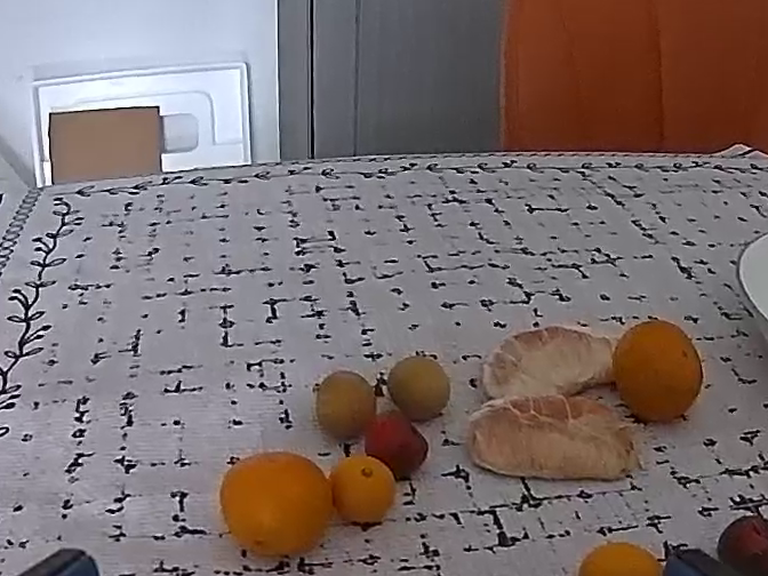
If the image were rotated 180 degrees, which side of the small orange at pixel (276,497) would the dark red fruit at pixel (751,543) be on, right or left? left
To centre the dark red fruit at pixel (751,543) by trimming the frame, which side should I trim, left or right? left
